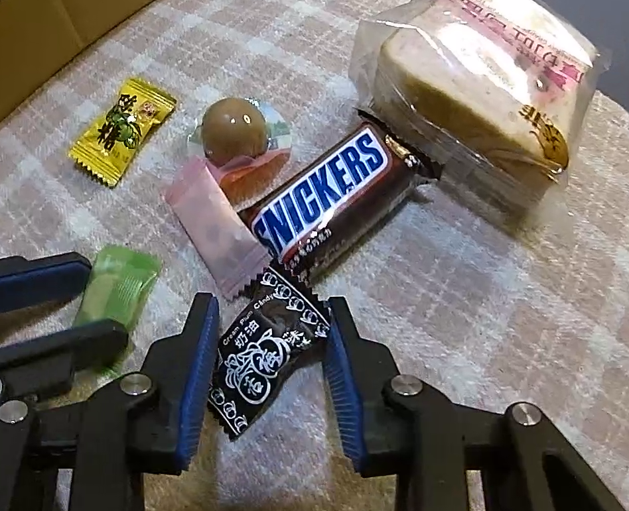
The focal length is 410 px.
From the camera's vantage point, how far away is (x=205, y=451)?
115 millimetres

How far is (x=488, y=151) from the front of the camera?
4.96 inches

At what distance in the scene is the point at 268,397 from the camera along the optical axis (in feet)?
0.384

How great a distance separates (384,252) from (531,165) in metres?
0.058

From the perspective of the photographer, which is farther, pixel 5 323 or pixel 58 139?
pixel 58 139

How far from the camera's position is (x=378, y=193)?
0.422ft

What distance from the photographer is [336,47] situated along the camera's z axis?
176 millimetres

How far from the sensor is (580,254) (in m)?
0.139

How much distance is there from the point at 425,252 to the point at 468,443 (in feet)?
0.258

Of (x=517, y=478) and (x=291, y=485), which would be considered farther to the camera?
(x=291, y=485)

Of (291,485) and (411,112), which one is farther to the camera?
(411,112)

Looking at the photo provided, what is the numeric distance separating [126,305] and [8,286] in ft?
0.138

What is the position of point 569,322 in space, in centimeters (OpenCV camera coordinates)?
(9.5, 2.7, 13.0)

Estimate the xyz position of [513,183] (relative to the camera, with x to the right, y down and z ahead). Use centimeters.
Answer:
(6.9, -2.2, 12.7)

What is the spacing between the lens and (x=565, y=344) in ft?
0.417

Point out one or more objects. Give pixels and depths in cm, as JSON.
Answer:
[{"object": "pink candy", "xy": [218, 237], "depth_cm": 13.2}, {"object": "brown ball sweet", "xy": [234, 127], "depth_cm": 14.2}, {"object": "wrapped bread pack", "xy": [480, 84], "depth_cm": 12.6}, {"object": "yellow candy", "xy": [123, 131], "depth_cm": 15.0}, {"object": "black plum candy", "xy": [268, 355], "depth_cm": 11.8}]

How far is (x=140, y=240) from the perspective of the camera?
0.461ft

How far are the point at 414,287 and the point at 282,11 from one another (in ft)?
0.505
